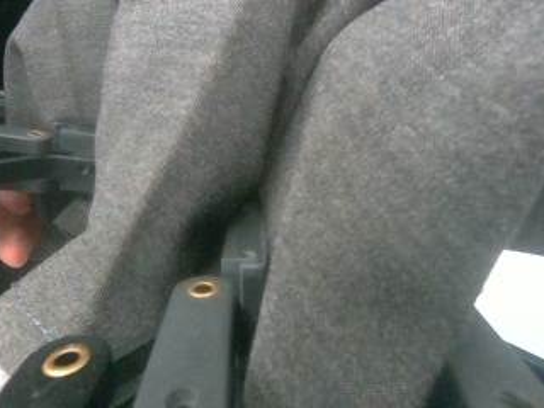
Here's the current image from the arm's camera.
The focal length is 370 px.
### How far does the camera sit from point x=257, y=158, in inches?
The depth is 3.5 inches.

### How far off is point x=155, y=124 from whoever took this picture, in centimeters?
Roughly 8.3 centimeters.

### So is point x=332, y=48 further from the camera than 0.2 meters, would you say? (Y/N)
N.

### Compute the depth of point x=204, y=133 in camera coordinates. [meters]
Somewhere near 0.081 meters.

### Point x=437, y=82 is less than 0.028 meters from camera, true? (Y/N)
N.

